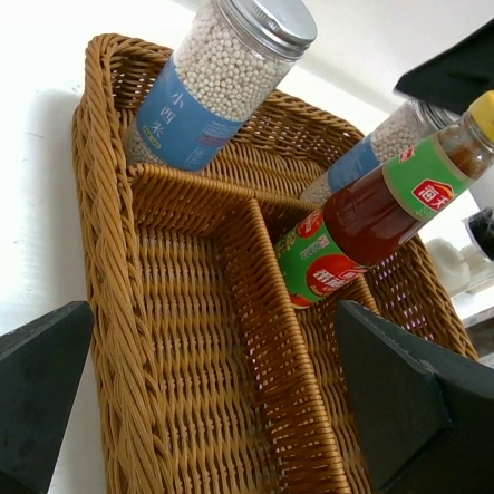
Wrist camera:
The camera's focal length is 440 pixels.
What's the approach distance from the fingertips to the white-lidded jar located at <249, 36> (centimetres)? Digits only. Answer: 14.1
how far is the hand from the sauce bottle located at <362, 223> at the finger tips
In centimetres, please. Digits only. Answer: 13.8
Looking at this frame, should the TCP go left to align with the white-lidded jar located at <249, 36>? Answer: No
